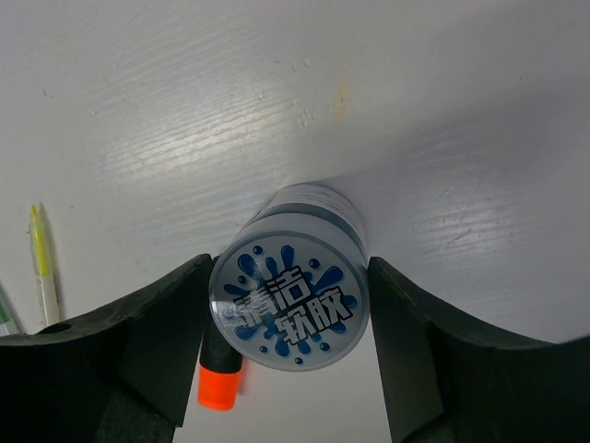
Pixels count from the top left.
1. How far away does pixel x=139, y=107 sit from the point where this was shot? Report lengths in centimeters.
approx. 19.3cm
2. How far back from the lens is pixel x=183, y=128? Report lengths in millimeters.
approx. 194mm
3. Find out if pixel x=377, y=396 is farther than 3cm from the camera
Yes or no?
yes
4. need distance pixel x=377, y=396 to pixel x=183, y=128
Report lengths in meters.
approx. 0.172m
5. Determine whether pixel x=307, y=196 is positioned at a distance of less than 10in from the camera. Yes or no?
yes
